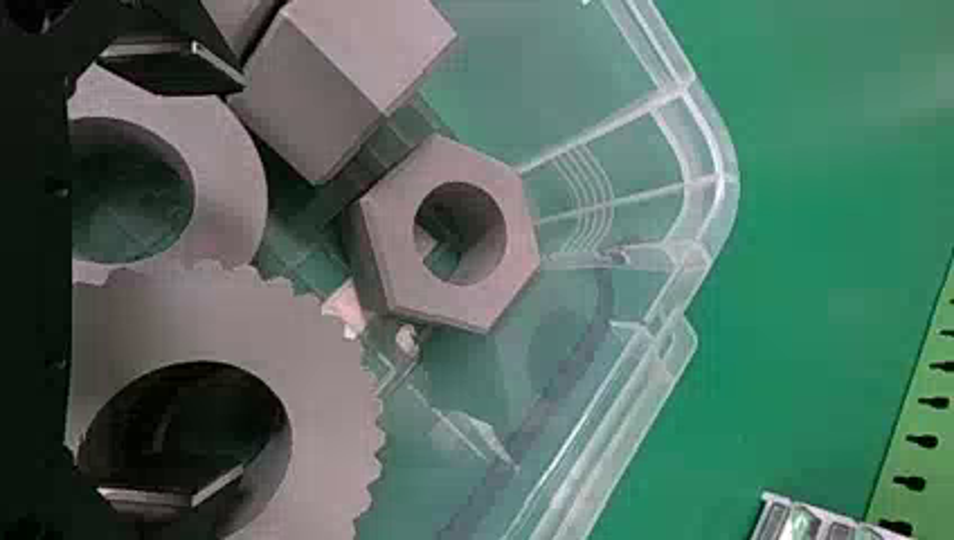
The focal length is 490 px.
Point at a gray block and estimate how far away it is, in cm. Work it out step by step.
Pixel: (448, 181)
Opposite edges: (351, 211), (535, 250)
Size in the image = √((535 − 351)² + (250 − 211)²) = 188 px
Real size ≈ 9.3 cm
Distance from the camera = focal length × real size / size in the image = 490 × 9.3 / 188 = 24.2 cm
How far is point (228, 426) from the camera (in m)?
0.204
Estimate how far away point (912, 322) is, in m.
0.558
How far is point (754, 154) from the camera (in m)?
0.455
